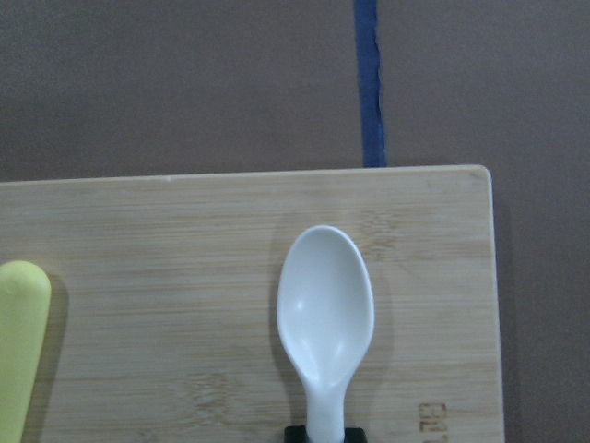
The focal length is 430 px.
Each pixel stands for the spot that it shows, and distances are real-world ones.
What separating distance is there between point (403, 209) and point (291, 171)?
42mm

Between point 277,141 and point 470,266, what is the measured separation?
0.282ft

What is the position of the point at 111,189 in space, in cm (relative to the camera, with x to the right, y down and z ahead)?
(-6.6, -1.2, 15.3)

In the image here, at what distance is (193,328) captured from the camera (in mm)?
150

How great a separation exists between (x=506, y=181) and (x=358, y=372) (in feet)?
0.311

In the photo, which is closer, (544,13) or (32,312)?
(32,312)

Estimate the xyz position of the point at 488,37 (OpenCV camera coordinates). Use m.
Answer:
(0.078, -0.076, 0.174)

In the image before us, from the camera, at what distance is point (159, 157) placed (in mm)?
171

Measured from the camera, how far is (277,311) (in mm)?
144

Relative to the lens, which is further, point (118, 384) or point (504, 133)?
point (504, 133)

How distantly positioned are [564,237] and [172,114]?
0.533 ft

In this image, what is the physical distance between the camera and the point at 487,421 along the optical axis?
147 mm

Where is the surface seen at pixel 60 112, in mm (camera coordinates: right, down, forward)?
(-94, -45, 172)

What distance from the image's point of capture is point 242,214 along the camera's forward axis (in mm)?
152

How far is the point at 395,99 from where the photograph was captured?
0.172 metres

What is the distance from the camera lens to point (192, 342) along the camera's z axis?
0.150 m

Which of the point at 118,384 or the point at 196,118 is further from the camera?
the point at 196,118

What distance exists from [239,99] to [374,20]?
6.4 centimetres

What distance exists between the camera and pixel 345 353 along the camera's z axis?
13.7 cm

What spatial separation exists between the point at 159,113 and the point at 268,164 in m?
0.048

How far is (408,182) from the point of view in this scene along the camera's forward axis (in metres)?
0.152
